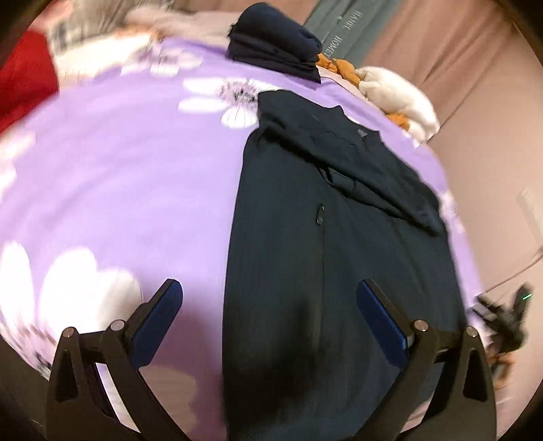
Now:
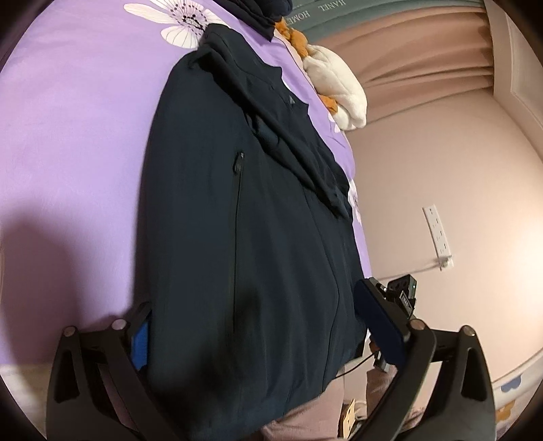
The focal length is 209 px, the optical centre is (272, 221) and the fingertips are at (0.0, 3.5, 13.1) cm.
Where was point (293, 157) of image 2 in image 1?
[373, 193]
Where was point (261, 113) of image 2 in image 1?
[331, 164]
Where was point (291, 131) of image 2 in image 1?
[364, 169]
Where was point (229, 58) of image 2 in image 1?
[287, 123]
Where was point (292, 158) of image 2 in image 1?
[372, 195]
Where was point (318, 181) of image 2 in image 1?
[403, 208]
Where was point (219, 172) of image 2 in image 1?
[303, 231]
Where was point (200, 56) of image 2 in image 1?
[262, 132]
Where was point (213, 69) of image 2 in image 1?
[277, 138]
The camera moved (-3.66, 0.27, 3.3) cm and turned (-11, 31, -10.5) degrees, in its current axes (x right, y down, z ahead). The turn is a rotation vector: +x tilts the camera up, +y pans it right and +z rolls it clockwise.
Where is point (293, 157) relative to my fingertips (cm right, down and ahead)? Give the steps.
In image 1: (373, 193)
Lens distortion: too large to triangulate
Estimated depth ~ 30.3 cm
Right of the camera ~ 3.2 cm
Down from the camera ~ -9.7 cm
From the fingertips = (right, down, depth) - fingertips = (3.2, -9.7, 30.3) - (0.0, 3.5, 13.1) = (3.2, -13.2, 17.2) cm
Is that point where the fingertips would close? no
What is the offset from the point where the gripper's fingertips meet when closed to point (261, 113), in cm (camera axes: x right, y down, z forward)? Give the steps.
In image 1: (331, 164)
Lens distortion: too large to triangulate
Estimated depth ~ 24.8 cm
Right of the camera ~ -1.4 cm
Down from the camera ~ -14.2 cm
From the fingertips = (right, down, depth) - fingertips = (-1.4, -14.2, 24.8) - (0.0, 3.5, 13.1) = (-1.4, -17.7, 11.7) cm
Is that point where the fingertips would close? no
